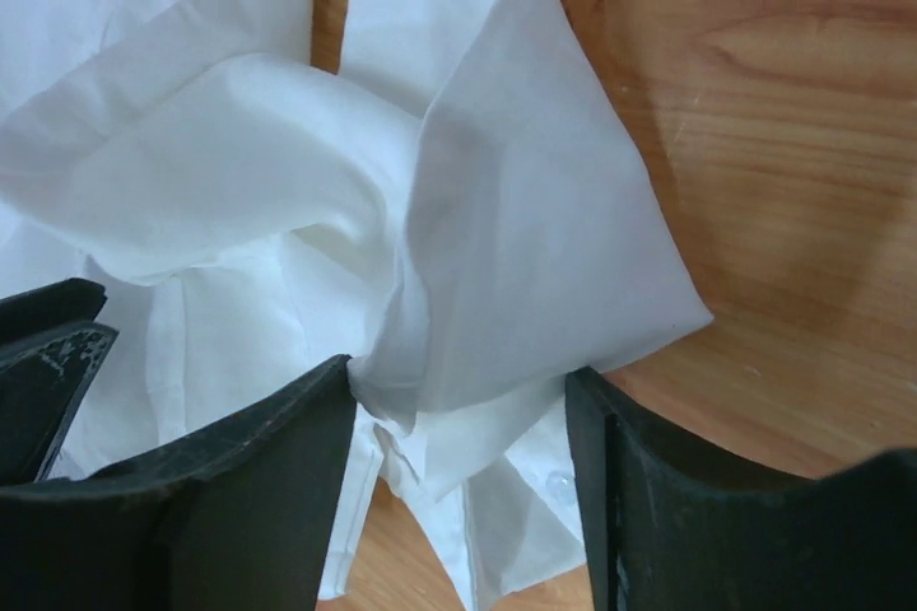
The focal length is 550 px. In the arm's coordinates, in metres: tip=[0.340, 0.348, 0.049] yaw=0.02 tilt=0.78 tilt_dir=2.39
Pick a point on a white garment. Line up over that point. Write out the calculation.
White garment: pixel (390, 213)
Where the gripper would land: (459, 368)
Error right in the picture ~ -0.035 m
Error up in the picture ~ 0.037 m
Picture right, in the arm's axes = (cos(yaw), sin(yaw)) = (cos(0.02), sin(0.02)) = (1.000, 0.020)
Picture up, in the arm's axes = (-sin(yaw), cos(yaw)) = (-0.020, 1.000)
Move = error right * picture right + error up * picture up = -0.035 * (1.000, 0.020) + 0.037 * (-0.020, 1.000) = (-0.036, 0.036) m
Target = tip + move = (0.340, 0.348) + (-0.036, 0.036) = (0.304, 0.384) m
Length of the move = sqrt((-0.036)**2 + 0.036**2) = 0.051 m
Lined up already (within 0.02 m)? 0.051 >= 0.02, so no
